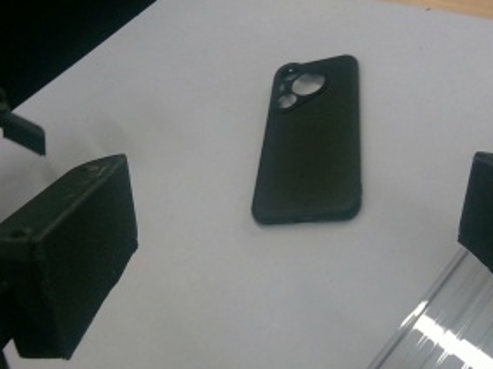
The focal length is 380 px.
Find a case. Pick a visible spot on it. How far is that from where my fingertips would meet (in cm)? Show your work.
Where the fingertips would meet: at (300, 208), depth ≈ 11.2 cm
Case: at (312, 140), depth ≈ 28.9 cm
Forward = object depth - fingertip depth = 28.9 - 11.2 = 17.7 cm
Right of the fingertips ≈ 2.3 cm
Down from the fingertips ≈ -3.9 cm
Distance = sqrt(forward^2 + right^2 + down^2) = sqrt(17.7^2 + 2.3^2 + (-3.9)^2) = 18.3 cm
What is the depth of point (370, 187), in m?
0.258
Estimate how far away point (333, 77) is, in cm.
32.1
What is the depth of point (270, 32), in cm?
41.7
